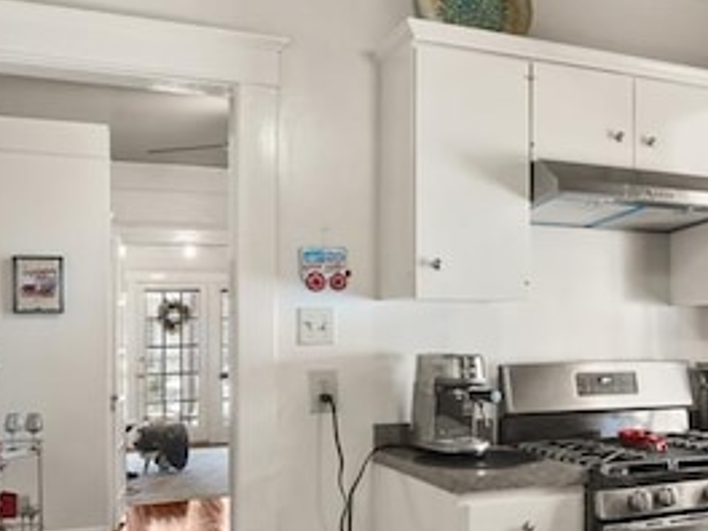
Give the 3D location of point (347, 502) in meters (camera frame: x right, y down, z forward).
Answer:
(-0.02, 0.76, 2.75)

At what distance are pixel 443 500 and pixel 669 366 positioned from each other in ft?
4.09

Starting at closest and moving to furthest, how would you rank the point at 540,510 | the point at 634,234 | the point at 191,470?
the point at 540,510, the point at 634,234, the point at 191,470

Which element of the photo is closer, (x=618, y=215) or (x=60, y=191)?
(x=618, y=215)

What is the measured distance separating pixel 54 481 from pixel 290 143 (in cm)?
360

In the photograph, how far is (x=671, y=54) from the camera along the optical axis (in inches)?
129

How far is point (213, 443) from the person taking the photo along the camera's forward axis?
10.5m

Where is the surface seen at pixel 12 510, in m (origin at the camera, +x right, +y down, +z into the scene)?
(-1.82, 1.36, 5.03)

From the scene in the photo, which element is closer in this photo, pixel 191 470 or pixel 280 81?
pixel 280 81

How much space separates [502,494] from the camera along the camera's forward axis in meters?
2.16

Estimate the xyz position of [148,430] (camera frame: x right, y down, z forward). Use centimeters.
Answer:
(-185, 155, 840)

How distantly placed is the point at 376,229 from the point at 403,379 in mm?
492

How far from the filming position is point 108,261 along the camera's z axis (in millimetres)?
5735

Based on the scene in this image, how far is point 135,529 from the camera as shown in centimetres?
607

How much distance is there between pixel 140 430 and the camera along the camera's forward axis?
8510 mm

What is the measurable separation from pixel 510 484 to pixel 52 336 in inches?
161

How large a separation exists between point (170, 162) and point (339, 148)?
4.81 m

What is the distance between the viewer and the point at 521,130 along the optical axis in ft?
8.86

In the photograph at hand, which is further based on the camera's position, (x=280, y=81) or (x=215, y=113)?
(x=215, y=113)

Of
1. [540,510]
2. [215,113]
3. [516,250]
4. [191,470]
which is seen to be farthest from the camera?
[191,470]

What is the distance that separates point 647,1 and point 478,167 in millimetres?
1167

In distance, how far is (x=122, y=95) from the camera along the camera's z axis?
530 centimetres

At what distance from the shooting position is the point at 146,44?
8.94 feet
